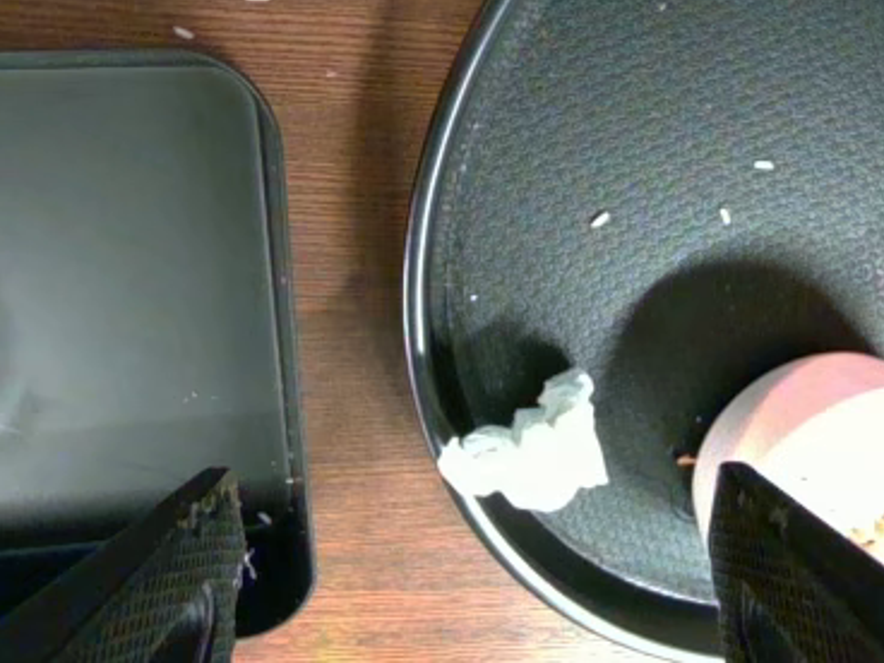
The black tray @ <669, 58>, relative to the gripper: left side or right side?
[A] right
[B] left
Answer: A
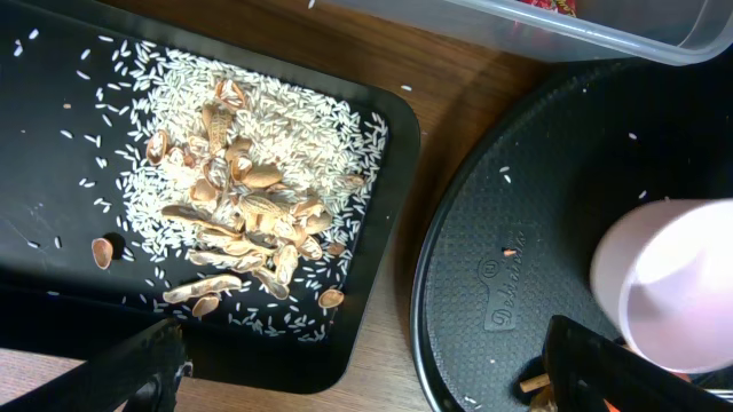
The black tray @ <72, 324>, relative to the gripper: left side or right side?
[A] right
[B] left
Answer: B
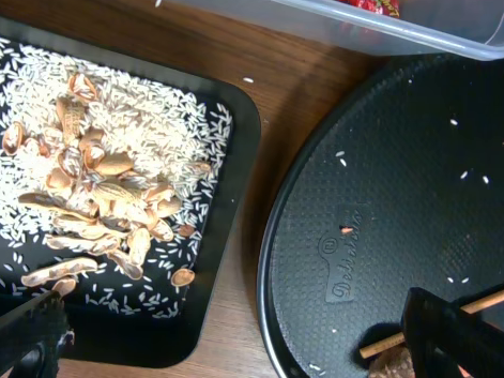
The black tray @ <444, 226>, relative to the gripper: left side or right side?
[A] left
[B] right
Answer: B
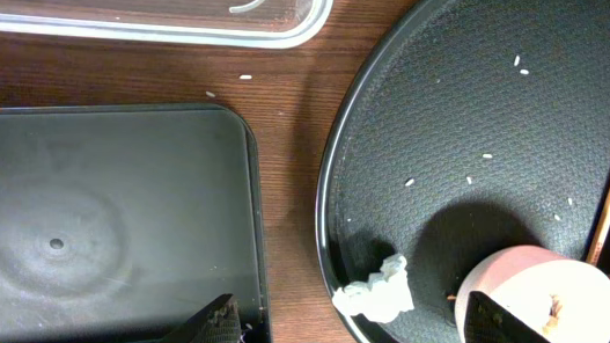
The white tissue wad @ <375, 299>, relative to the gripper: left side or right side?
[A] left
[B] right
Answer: B
